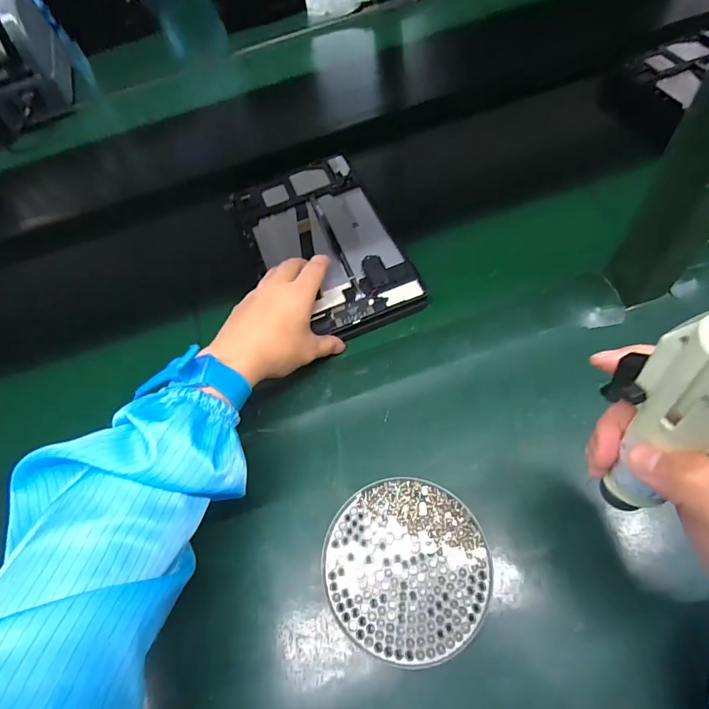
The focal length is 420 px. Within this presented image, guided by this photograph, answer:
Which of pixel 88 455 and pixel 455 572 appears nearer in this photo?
pixel 88 455

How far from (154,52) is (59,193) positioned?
1.346ft

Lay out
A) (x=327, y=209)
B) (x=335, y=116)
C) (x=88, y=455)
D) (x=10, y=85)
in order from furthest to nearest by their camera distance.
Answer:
1. (x=335, y=116)
2. (x=10, y=85)
3. (x=327, y=209)
4. (x=88, y=455)

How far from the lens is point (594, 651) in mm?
271

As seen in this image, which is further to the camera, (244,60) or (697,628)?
(244,60)

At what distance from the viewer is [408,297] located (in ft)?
1.31

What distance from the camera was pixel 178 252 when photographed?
0.97 meters

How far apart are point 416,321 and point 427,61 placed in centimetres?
62.2

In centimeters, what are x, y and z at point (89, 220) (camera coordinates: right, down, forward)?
(-51.3, -25.9, 81.9)

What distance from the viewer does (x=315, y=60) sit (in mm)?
794

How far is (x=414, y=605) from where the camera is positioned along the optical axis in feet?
0.93

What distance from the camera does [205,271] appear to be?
1.02 m

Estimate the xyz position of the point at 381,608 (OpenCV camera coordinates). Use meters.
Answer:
(0.018, 0.170, 0.284)

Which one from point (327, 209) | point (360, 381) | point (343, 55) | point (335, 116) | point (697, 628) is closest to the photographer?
point (697, 628)

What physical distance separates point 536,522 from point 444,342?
16.4 centimetres

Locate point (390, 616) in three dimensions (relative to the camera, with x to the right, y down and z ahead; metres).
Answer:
(0.024, 0.174, 0.281)

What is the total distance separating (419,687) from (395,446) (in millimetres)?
158

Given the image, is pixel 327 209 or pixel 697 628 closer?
pixel 697 628

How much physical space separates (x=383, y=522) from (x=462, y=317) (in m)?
0.20

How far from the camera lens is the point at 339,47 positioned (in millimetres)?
785

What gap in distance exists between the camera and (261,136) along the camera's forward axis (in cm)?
91.8

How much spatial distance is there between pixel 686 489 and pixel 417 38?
85.3cm

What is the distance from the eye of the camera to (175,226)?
0.95 m
